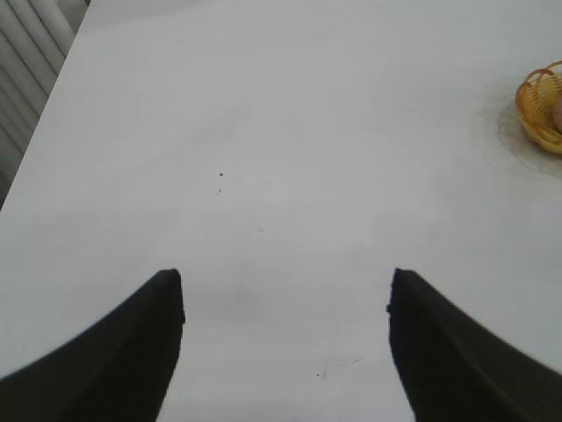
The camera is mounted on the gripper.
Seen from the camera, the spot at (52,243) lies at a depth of 38 centimeters.
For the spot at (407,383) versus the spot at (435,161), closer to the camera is the spot at (407,383).
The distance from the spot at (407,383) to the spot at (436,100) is 40 centimeters.
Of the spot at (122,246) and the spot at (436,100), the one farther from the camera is the spot at (436,100).
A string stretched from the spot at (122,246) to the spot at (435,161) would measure 29 centimeters.
